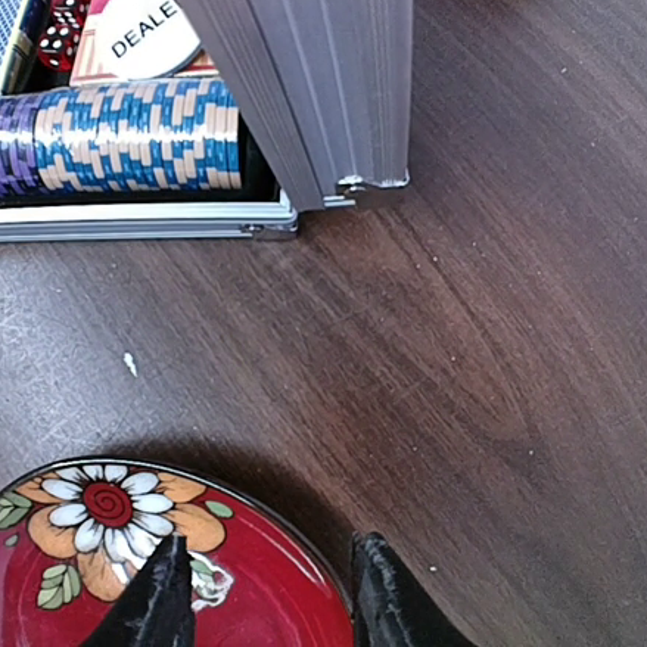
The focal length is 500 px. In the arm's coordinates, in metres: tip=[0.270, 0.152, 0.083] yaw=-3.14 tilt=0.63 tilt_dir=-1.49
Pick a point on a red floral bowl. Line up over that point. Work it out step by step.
Red floral bowl: pixel (55, 550)
Spot straight below the gripper: (284, 491)
Error right in the image ≈ -0.086 m
Error up in the image ≈ -0.027 m
Image right, in the arm's axes = (cos(yaw), sin(yaw)) = (cos(-3.14), sin(-3.14)) = (-1.000, -0.002)
Image up, in the arm's axes = (-sin(yaw), cos(yaw)) = (0.002, -1.000)
Move = error right × image right + error up × image up = -0.086 × (-1.000, -0.002) + (-0.027) × (0.002, -1.000) = (0.086, 0.027) m
Goal = tip + move = (0.270, 0.152) + (0.086, 0.027) = (0.356, 0.179) m
Length of the move = √(0.086² + 0.027²) = 0.090 m
Already lined up (within 0.02 m)? 0.090 ≥ 0.02, so no
